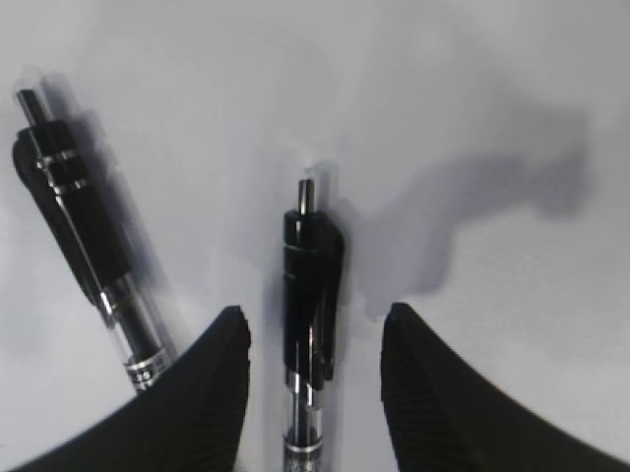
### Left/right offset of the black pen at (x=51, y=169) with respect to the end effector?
Left: 2.5 inches.

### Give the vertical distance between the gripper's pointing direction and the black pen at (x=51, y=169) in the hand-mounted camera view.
Up: 1.4 inches.

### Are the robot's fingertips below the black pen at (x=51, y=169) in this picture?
Yes.

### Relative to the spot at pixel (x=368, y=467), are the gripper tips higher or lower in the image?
Higher.

